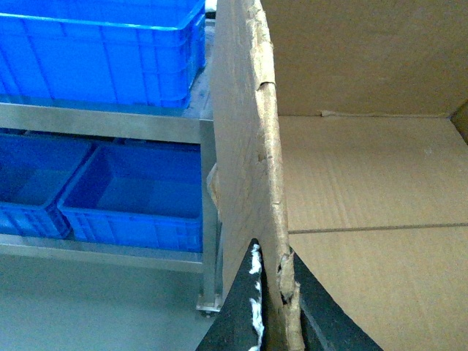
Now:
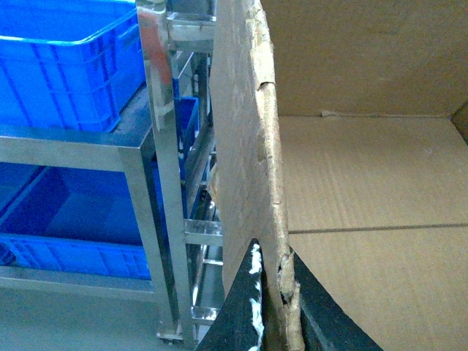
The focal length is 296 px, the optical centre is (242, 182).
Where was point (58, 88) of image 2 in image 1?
[149, 68]
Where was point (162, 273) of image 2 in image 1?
[214, 243]
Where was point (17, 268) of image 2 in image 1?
[74, 241]
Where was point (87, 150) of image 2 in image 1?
[171, 123]
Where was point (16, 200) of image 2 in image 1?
[75, 179]
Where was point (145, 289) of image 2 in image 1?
[192, 260]
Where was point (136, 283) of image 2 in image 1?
[185, 255]
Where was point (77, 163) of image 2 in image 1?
[160, 135]
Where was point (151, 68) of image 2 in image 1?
hidden
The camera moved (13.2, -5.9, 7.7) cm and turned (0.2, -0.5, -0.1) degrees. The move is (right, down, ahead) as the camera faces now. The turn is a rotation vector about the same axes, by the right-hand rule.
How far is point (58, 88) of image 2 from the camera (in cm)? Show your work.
Match in image 1: (149, 68)
Lens distortion: small
With the camera's turn undone = (149, 68) rotated by (-0.2, 0.5, 0.1) degrees = (152, 69)
Shift in x = 152 - 58 = 94 px
Pixels from centre = 152 - 242 = -90 px
Depth = (focal length * move right - pixels from centre * move ahead) / shift = (296 * 13.2 - (-90) * 7.7) / 94 = (3907.2 - (-693)) / 94 = 4600.2 / 94 = 48.9 cm
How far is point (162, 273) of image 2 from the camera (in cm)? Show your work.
Match in image 1: (214, 243)
Lens distortion: small
With the camera's turn undone = (214, 243) rotated by (-0.2, 0.5, 0.1) degrees = (216, 244)
Shift in x = 216 - 162 = 54 px
Pixels from centre = 216 - 242 = -26 px
Depth = (focal length * move right - pixels from centre * move ahead) / shift = (296 * 13.2 - (-26) * 7.7) / 54 = (3907.2 - (-200.2)) / 54 = 4107.4 / 54 = 76.1 cm
